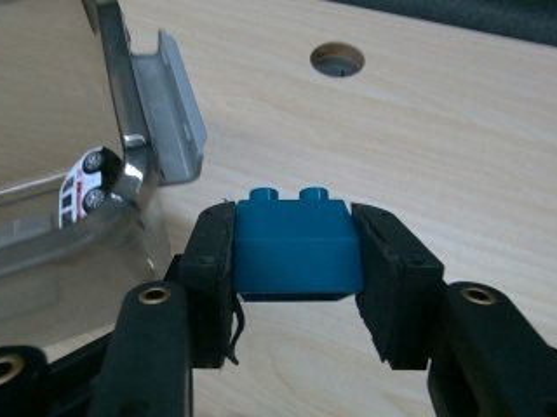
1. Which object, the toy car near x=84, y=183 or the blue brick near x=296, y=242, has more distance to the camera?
The toy car.
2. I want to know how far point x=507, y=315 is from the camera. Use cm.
6.6 centimetres.
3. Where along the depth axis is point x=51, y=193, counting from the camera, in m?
0.275 metres.
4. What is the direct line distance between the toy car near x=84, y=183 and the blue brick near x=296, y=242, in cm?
18.5 centimetres.
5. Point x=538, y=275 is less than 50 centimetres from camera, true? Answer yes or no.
Yes.
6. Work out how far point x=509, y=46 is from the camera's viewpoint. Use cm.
36.3 centimetres.
